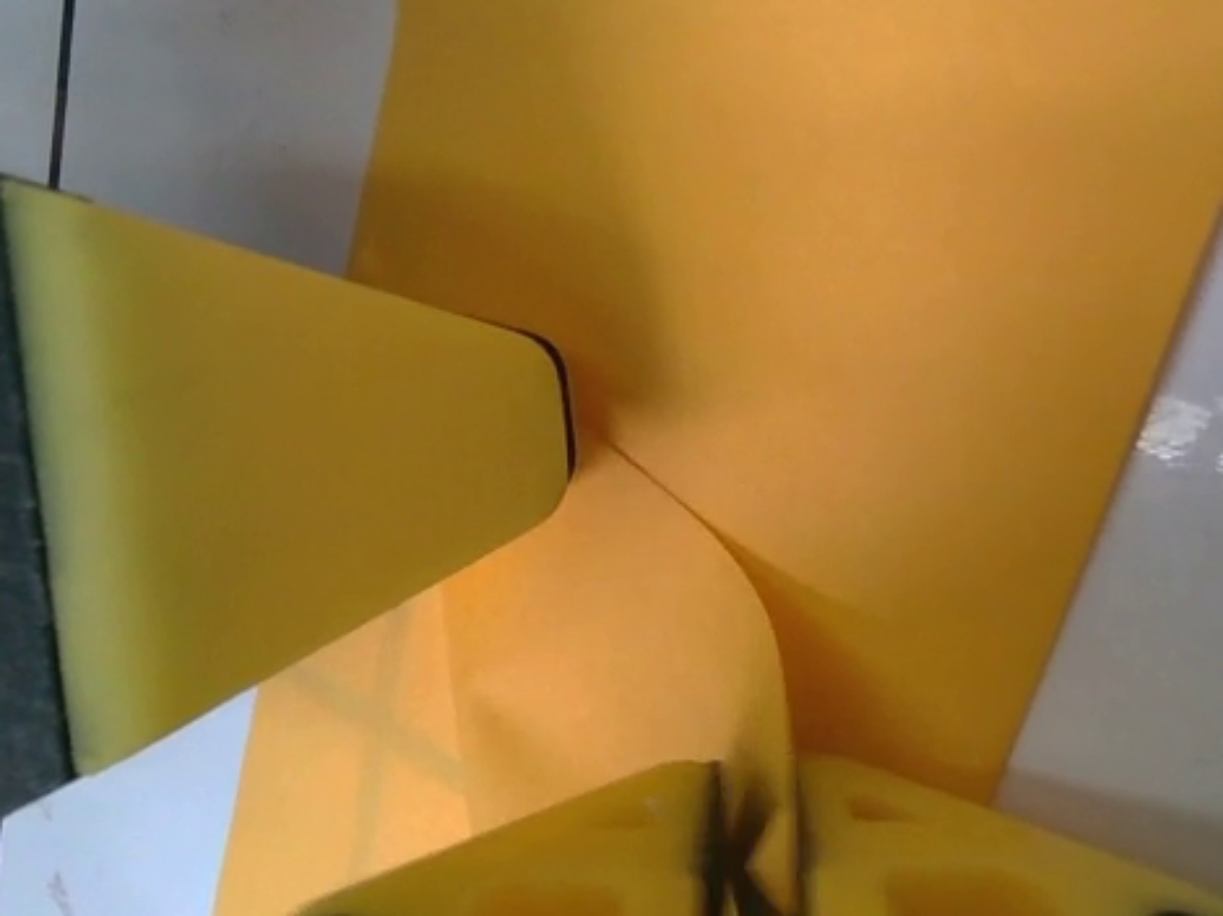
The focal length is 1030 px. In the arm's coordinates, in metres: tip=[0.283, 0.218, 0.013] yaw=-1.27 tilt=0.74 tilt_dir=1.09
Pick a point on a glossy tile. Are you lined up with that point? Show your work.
Glossy tile: at (1193, 740)
Where the gripper would land if lowered straight down: (755, 812)
Gap right in the image ≈ 0.036 m
Gap up in the image ≈ 0.010 m
Image right, in the arm's axes = (cos(yaw), sin(yaw)) = (cos(-1.27), sin(-1.27)) = (0.296, -0.955)
Image up, in the arm's axes = (-sin(yaw), cos(yaw)) = (0.955, 0.296)
Move = gap right × image right + gap up × image up = 0.036 × (0.296, -0.955) + 0.010 × (0.955, 0.296) = (0.020, -0.031) m
New position = tip + move = (0.283, 0.218) + (0.020, -0.031) = (0.303, 0.187) m
Distance to move = √(0.020² + (-0.031)²) = 0.037 m
Lined up (within 0.02 m)? 0.037 ≥ 0.02, so no
